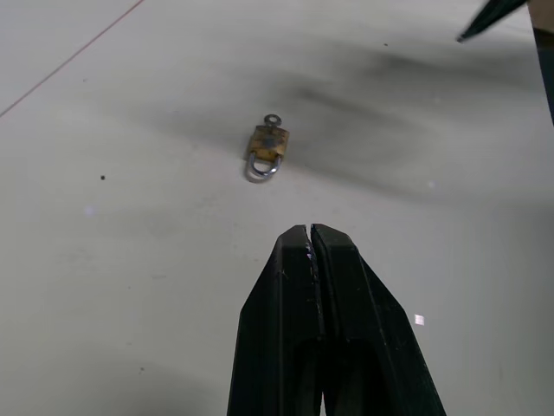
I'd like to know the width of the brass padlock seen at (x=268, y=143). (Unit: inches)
Around 0.9 in
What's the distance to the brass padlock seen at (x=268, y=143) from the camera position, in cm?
Around 21.9 cm
